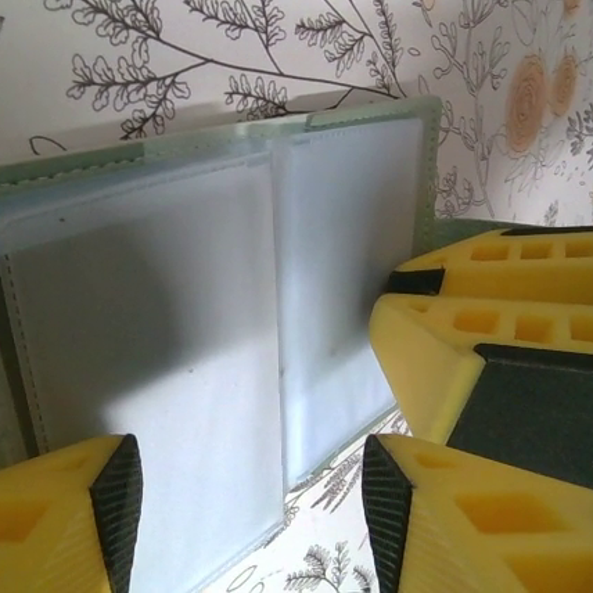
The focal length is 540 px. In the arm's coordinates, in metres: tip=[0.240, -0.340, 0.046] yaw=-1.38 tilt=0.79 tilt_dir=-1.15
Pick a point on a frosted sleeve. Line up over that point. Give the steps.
Frosted sleeve: pixel (154, 344)
Going straight down, the gripper lands at: (170, 407)
Gap right in the picture ~ -0.003 m
Gap up in the picture ~ 0.015 m
Picture right, in the arm's axes = (cos(yaw), sin(yaw)) = (cos(-1.38), sin(-1.38)) = (0.190, -0.982)
Picture up, in the arm's axes = (-sin(yaw), cos(yaw)) = (0.982, 0.190)
Move = gap right * picture right + gap up * picture up = -0.003 * (0.190, -0.982) + 0.015 * (0.982, 0.190) = (0.014, 0.006) m
Goal = tip + move = (0.240, -0.340) + (0.014, 0.006) = (0.254, -0.334) m
Distance to move = sqrt(0.014**2 + 0.006**2) = 0.015 m
Lined up before moving (within 0.02 m)? 0.015 < 0.02, so yes
